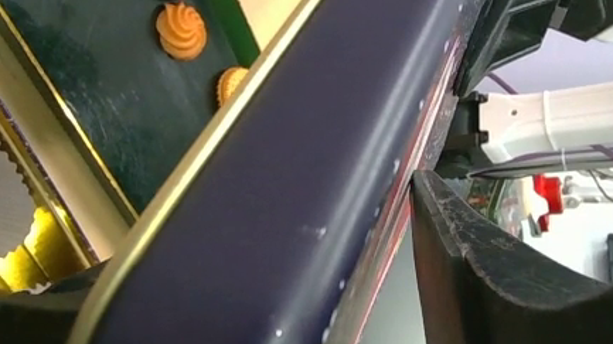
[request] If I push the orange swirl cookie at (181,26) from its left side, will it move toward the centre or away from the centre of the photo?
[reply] toward the centre
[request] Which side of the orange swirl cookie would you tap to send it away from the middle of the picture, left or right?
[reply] right
